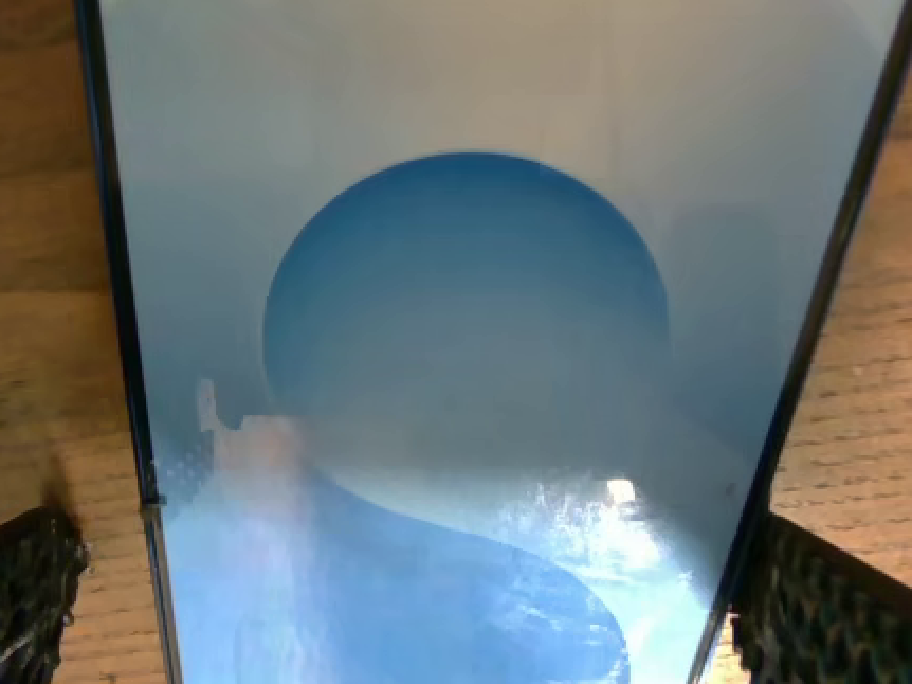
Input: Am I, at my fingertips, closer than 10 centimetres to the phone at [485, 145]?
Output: yes
